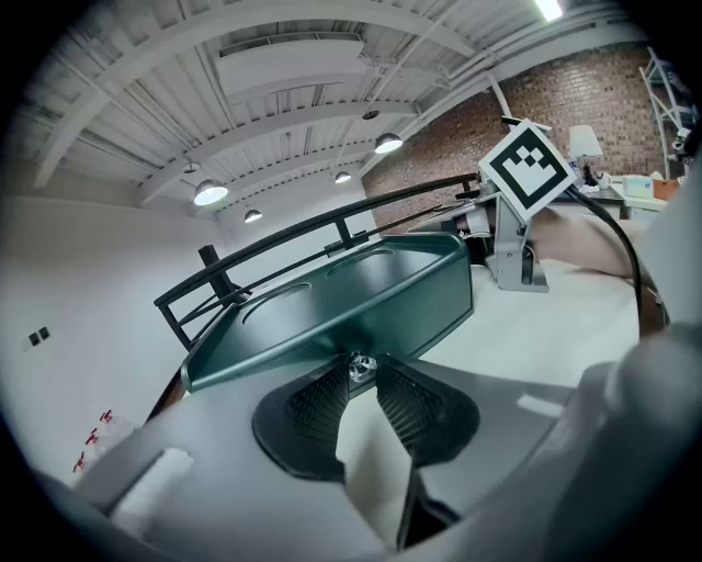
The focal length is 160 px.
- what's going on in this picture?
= a fisheye view of a black two-fingered gripper in front of a dark green tray-like object with a black rail behind it, in a room with white walls, a brick wall and a white beamed ceiling.
- What is the direct line distance between the surface at (206, 340) and the point at pixel (359, 366), in mm? Leave out the unit.
= 128
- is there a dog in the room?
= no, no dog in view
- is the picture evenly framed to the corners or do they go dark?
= the corners go dark
